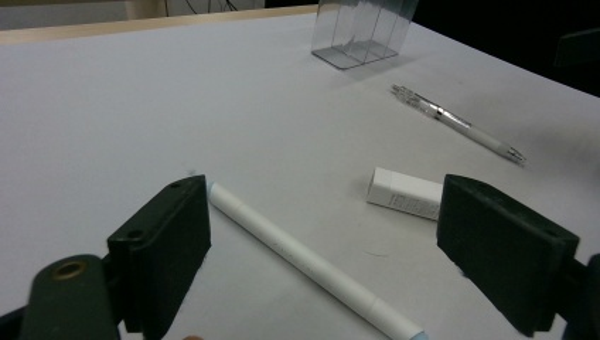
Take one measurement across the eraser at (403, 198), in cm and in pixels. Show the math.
Real span ≈ 2.5 cm
Endpoints: (400, 212), (410, 176)
Apparent span = √((410 - 400)² + (212 - 176)²) = 37 px
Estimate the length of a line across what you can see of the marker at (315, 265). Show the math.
Real span ≈ 1.3 cm
Endpoints: (307, 277), (322, 257)
Apparent span = √((322 - 307)² + (277 - 257)²) = 25 px
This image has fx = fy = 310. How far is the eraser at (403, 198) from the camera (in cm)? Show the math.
Distance = focal length · real span / apparent span = 310 · 2.5 / 37 = 20.9 cm
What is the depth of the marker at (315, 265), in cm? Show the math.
Distance = focal length · real span / apparent span = 310 · 1.3 / 25 = 16.1 cm
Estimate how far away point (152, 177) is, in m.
0.204
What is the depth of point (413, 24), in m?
0.569
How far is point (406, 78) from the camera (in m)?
0.385
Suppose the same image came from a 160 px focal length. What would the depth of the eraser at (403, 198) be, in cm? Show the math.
Distance = focal length · real span / apparent span = 160 · 2.5 / 37 = 10.8 cm
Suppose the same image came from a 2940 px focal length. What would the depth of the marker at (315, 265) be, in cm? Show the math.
Distance = focal length · real span / apparent span = 2940 · 1.3 / 25 = 152.9 cm
